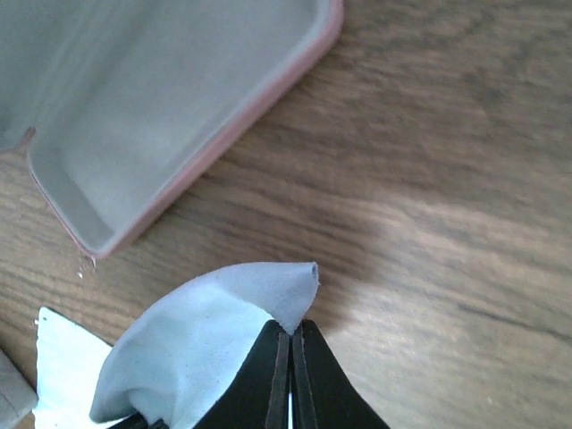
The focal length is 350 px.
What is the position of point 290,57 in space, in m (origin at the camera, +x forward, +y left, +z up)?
(0.128, -0.002, 0.058)

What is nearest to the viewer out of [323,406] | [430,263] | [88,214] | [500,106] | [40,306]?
[323,406]

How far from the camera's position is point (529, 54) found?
10.5 cm

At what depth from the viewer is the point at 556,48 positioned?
0.10 metres

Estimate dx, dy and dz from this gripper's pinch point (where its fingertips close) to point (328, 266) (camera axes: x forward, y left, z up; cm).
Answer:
(5.2, -1.7, 1.2)

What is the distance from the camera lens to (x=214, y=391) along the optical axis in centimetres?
13.9

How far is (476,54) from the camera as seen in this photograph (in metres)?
0.11

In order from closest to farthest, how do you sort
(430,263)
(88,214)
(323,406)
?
1. (323,406)
2. (430,263)
3. (88,214)

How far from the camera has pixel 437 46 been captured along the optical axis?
0.370ft

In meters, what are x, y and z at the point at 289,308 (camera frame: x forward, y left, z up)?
(0.094, -0.001, -0.025)

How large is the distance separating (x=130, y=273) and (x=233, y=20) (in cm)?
13.9

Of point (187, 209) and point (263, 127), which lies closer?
point (263, 127)

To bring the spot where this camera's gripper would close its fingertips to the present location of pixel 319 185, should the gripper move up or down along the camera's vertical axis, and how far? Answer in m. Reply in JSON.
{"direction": "up", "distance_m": 0.046}

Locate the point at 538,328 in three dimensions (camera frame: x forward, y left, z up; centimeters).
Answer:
(12.4, -9.1, -4.1)

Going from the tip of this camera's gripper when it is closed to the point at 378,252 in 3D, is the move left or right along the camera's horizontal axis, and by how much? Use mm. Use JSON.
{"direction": "right", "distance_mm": 36}

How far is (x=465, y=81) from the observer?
0.369 feet

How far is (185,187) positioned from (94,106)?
6.5 centimetres

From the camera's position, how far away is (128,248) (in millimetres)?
187

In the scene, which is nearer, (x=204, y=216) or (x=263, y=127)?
(x=263, y=127)

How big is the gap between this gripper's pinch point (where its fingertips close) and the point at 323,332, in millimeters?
66

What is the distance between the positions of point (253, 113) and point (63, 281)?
0.545ft

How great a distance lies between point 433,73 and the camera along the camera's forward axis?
115 mm

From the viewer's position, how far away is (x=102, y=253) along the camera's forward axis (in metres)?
0.17

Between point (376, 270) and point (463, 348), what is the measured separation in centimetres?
4.5

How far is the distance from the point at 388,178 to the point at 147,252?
0.13m

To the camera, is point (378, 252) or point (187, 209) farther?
point (187, 209)

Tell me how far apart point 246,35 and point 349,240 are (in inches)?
3.55
